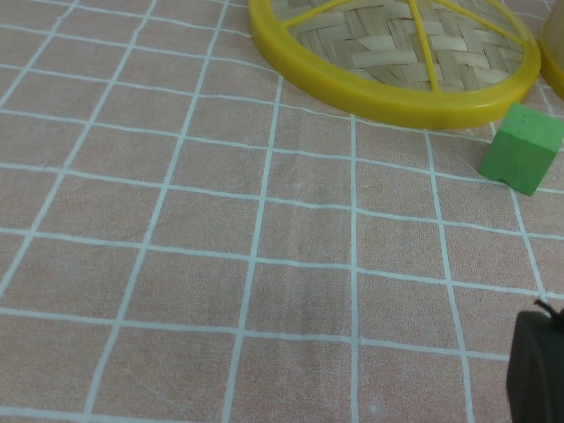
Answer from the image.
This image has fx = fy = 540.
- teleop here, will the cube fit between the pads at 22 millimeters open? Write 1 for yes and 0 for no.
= 0
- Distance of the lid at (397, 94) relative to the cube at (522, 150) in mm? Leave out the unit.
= 85
